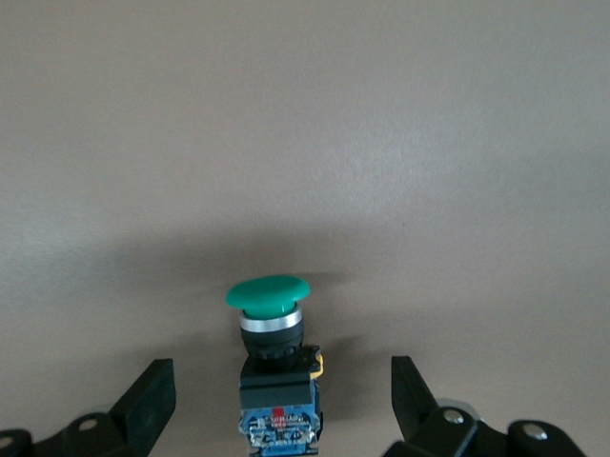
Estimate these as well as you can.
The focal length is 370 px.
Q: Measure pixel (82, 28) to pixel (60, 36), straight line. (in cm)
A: ~1.2 cm
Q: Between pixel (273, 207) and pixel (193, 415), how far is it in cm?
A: ~11.7 cm
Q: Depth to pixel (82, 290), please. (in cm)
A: ~18.9 cm
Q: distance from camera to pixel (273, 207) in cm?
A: ~18.5 cm
